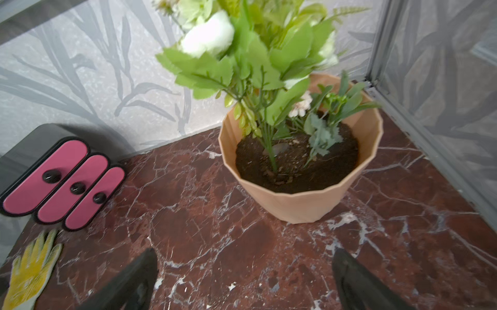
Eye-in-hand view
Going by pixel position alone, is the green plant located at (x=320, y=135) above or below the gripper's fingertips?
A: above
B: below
A
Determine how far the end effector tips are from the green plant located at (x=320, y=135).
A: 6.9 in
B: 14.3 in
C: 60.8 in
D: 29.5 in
A
